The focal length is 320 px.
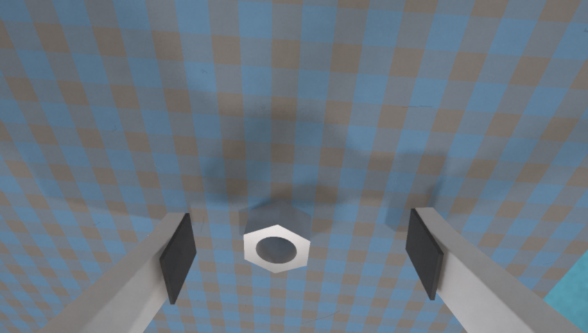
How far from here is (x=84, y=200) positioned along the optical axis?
0.173 meters

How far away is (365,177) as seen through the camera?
150 millimetres

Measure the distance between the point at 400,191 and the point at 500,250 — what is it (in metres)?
0.071

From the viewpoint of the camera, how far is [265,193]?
0.527ft

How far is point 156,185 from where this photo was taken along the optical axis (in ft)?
0.533

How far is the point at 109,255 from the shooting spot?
0.200 meters

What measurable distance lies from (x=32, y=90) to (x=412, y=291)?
0.223 m

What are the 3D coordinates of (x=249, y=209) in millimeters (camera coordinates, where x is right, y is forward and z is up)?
(-23, 168, -22)

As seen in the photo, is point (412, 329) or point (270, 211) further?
point (412, 329)

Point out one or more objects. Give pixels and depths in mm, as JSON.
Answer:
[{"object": "nut", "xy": [274, 248], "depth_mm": 173}]

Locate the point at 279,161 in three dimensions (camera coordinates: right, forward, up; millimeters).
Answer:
(-7, 148, 2)

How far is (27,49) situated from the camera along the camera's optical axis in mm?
125

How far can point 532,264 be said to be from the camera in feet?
0.582

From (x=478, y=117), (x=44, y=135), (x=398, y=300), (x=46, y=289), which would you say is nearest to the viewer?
(x=478, y=117)

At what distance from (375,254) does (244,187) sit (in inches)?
3.31

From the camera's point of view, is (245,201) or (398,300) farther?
(398,300)

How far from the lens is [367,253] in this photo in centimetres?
18.2

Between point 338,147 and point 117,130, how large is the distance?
0.099 m
